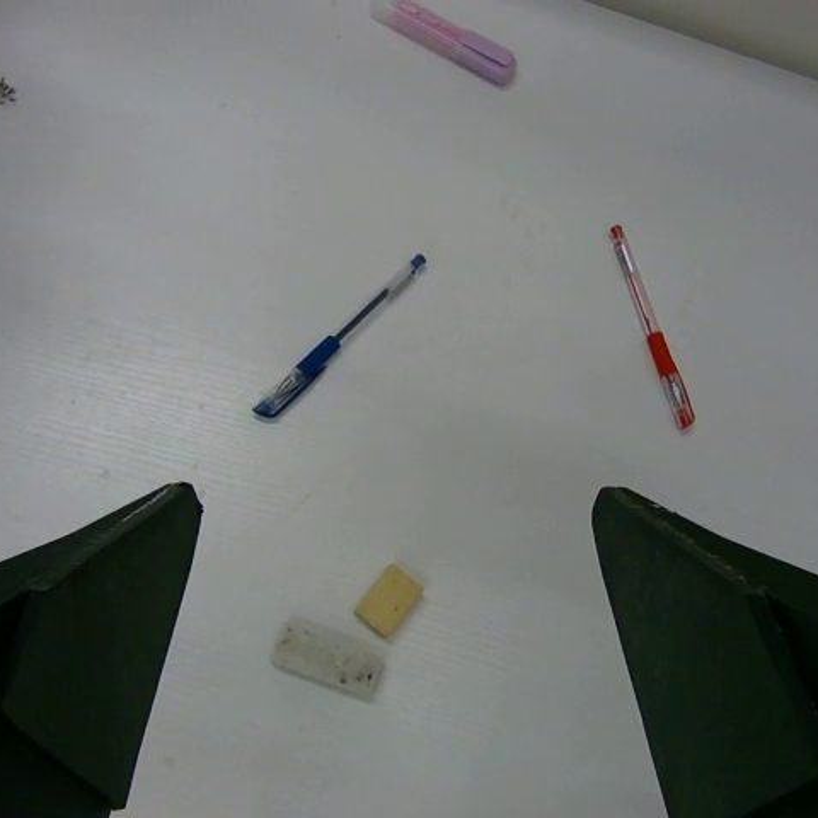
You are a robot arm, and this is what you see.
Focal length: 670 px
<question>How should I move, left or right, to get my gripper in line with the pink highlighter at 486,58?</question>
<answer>right</answer>
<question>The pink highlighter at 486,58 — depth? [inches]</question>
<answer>19.2in</answer>
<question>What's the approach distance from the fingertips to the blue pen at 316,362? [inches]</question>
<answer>7.7in</answer>
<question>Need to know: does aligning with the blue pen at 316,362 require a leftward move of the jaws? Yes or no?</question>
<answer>yes</answer>
